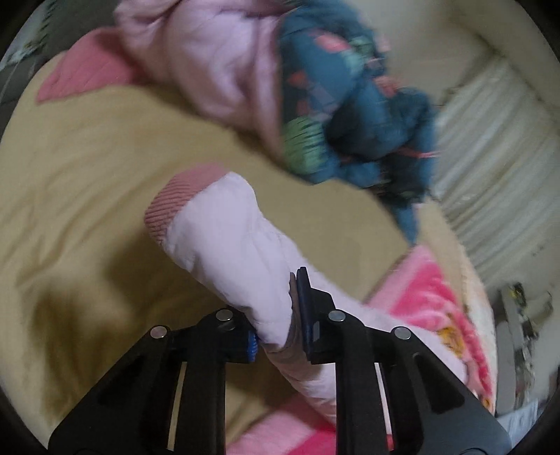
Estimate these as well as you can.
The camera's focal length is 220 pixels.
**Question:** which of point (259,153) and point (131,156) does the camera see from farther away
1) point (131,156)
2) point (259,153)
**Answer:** 2

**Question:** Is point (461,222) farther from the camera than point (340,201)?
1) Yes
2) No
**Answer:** 1

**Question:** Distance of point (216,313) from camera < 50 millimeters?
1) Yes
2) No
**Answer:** 2

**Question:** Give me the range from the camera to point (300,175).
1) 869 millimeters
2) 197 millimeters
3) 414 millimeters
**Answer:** 3

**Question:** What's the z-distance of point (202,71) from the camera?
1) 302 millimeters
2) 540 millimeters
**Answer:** 1

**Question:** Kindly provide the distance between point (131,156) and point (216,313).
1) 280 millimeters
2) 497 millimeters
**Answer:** 1

